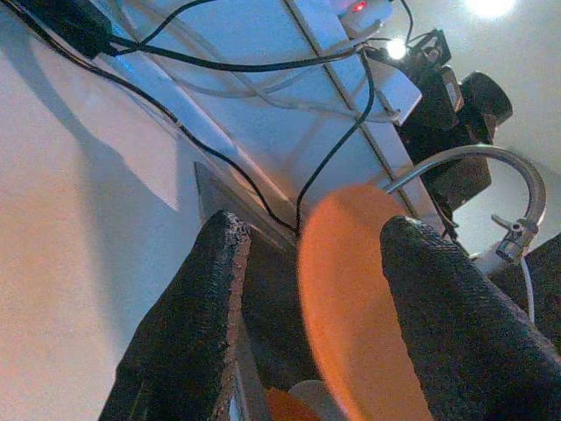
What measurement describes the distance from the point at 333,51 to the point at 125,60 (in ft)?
0.76

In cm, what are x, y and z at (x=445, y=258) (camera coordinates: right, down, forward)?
(3.5, 1.0, 7.6)

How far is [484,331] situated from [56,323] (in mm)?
151

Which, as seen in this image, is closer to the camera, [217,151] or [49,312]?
[49,312]

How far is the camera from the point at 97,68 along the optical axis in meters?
0.32

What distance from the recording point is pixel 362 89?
46.4 centimetres

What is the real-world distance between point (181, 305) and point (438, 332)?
50 millimetres

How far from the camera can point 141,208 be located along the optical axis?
24.2 cm

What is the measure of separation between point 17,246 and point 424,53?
75.9cm

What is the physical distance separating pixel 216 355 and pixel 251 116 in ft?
1.42

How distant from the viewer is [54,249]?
161 millimetres

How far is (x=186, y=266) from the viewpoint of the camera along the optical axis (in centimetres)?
7.7

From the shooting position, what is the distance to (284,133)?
0.50 metres

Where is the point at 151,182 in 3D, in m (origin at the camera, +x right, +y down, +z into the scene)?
(-0.104, -0.023, 0.277)

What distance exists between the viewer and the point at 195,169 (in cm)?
37.0

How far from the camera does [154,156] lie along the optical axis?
0.31 meters

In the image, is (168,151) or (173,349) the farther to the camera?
(168,151)

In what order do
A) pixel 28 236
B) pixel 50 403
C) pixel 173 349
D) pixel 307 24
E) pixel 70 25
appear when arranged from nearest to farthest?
pixel 173 349
pixel 50 403
pixel 28 236
pixel 70 25
pixel 307 24

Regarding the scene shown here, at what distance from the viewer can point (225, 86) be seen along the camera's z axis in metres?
0.43

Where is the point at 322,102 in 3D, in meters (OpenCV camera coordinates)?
(0.052, -0.147, 0.474)

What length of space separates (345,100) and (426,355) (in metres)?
0.44

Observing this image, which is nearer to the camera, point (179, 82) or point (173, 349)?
point (173, 349)

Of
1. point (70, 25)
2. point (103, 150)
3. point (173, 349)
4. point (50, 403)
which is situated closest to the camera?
point (173, 349)
